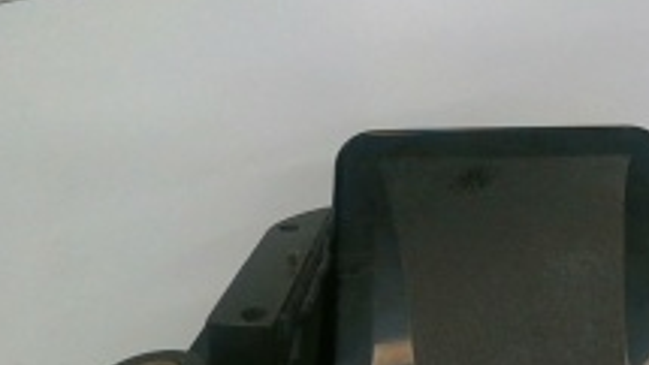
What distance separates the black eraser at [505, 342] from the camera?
Around 78 mm.
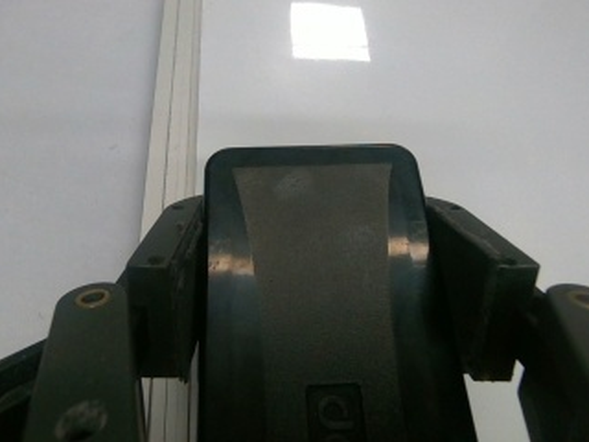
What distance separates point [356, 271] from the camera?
Around 84 mm.
